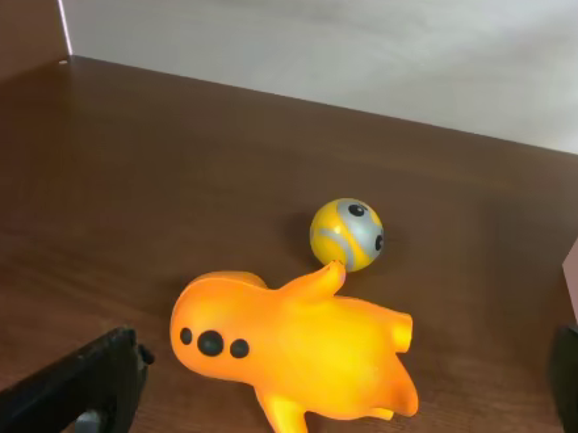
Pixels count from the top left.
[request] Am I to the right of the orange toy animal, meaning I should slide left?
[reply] Yes
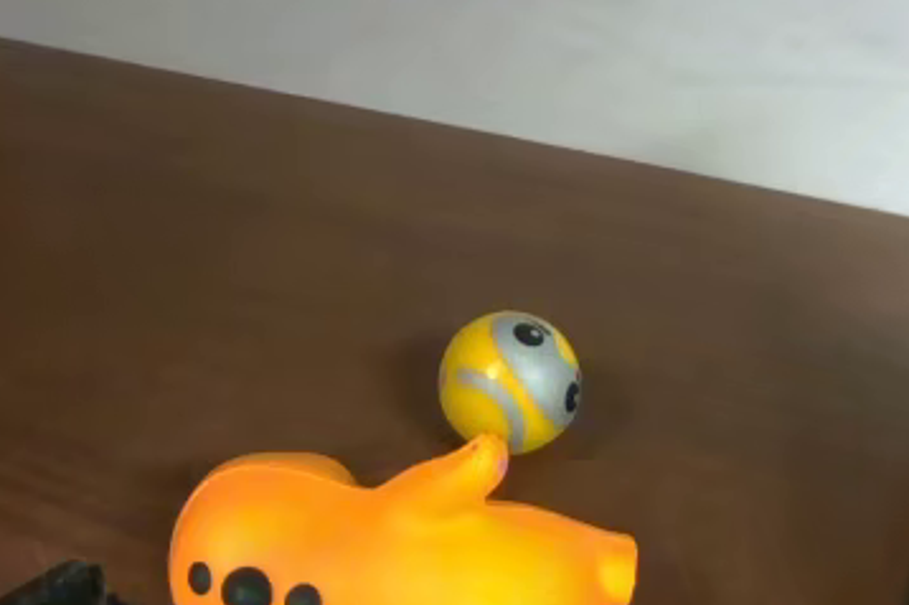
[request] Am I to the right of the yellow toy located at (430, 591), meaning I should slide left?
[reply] Yes
